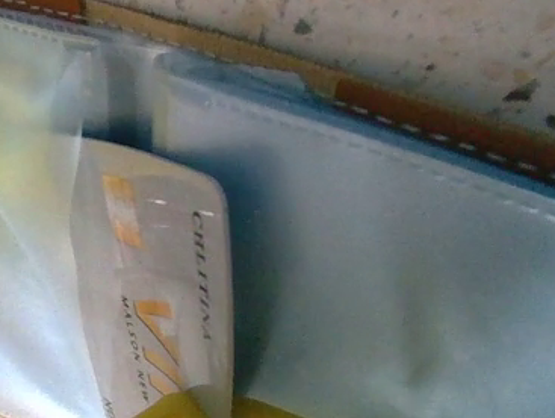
[request] Estimate depth: the spot at x=460, y=312. Answer in a sentence.
[reply] The spot at x=460, y=312 sits about 7.1 cm away.
[request] Find the distance between the spot at x=285, y=168 and the camera. Tell me briefly.
[reply] About 7.5 cm.
[request] Quick sanity check: the spot at x=451, y=121 more than 9 cm out from the camera?
[reply] No.
